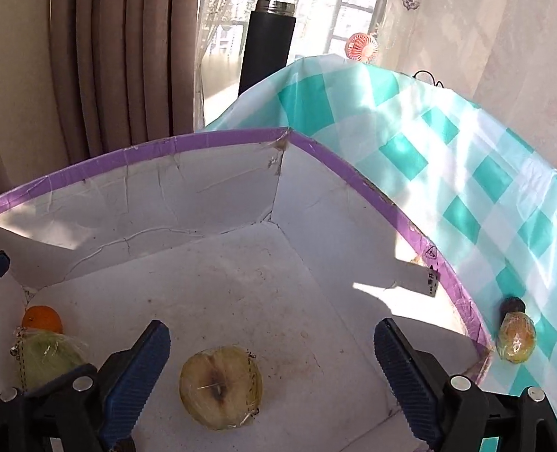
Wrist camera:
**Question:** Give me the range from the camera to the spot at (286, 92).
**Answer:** Close to 26.1 centimetres.

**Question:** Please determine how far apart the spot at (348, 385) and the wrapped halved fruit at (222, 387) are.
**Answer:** 10.8 centimetres

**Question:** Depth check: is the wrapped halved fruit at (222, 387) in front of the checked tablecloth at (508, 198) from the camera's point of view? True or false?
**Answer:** True.

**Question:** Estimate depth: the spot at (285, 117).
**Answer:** Its depth is about 27.7 centimetres.

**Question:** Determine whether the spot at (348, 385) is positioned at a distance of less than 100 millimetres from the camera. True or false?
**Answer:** False.

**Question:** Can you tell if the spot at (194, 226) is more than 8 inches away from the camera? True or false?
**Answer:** True.

